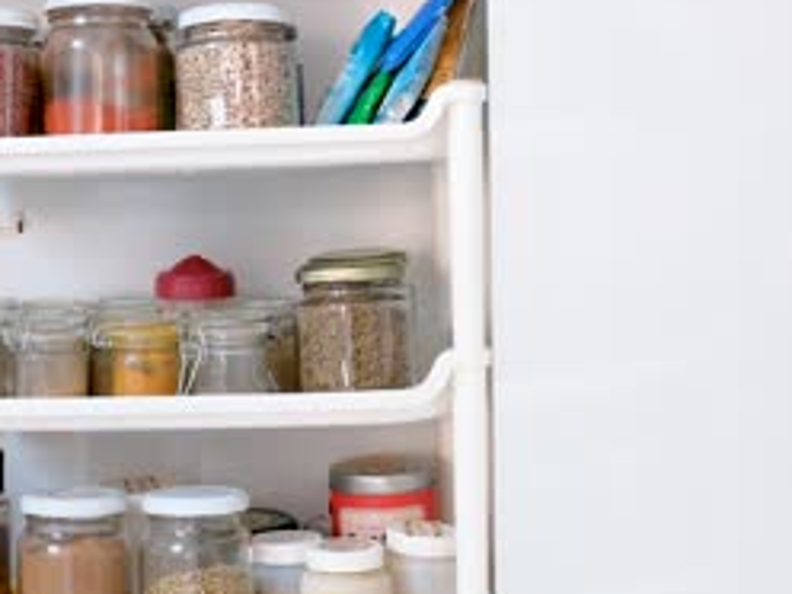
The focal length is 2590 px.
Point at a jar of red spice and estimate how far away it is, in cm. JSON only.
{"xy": [100, 65], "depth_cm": 159.7}
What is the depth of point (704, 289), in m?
1.362
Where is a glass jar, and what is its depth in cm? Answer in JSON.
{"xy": [196, 570], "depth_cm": 158.1}
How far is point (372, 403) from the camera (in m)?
1.546
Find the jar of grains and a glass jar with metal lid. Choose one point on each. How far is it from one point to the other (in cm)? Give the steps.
Jar of grains: at (75, 570), depth ≈ 158.3 cm
Glass jar with metal lid: at (352, 320), depth ≈ 158.8 cm
Difference across the image ≈ 22.8 cm
Depth difference = 158.8 - 158.3 = 0.5 cm
Distance = √(difference across the image² + depth difference²) = √(22.8² + 0.5²) = 22.8 cm
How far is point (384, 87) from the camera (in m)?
1.587
